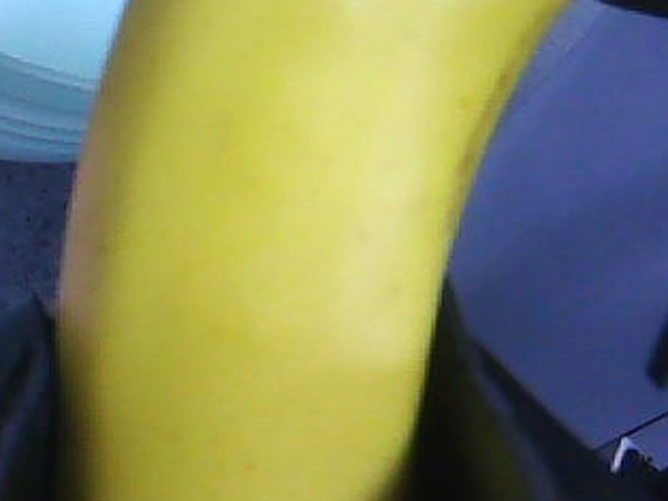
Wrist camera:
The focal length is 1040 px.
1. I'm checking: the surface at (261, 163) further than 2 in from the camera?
yes
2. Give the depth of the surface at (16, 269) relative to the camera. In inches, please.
The surface at (16, 269) sits about 14 in away.
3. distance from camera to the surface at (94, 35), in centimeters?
The depth is 40 cm.
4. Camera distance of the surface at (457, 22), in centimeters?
Maybe 9 cm.
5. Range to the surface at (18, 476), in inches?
4 in or so.
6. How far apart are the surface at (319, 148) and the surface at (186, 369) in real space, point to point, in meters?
Around 0.02 m, point to point.
